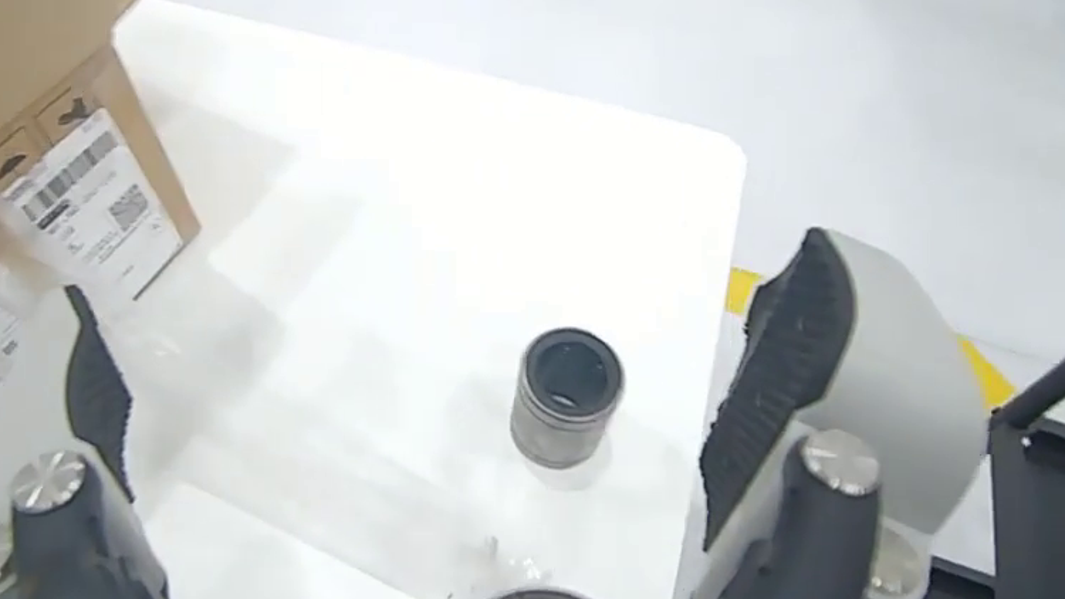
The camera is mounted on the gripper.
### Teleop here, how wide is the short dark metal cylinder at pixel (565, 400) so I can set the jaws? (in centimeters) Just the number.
4.8

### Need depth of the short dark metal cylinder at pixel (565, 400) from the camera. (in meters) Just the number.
0.330

